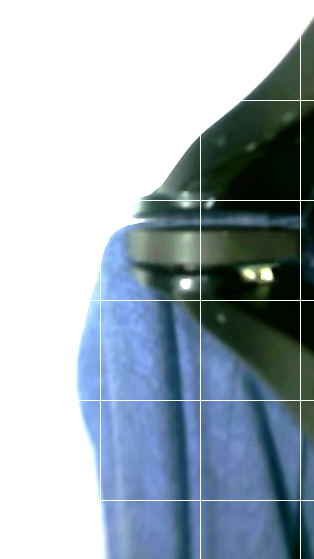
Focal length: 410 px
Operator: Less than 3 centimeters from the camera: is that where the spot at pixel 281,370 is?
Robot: Nope
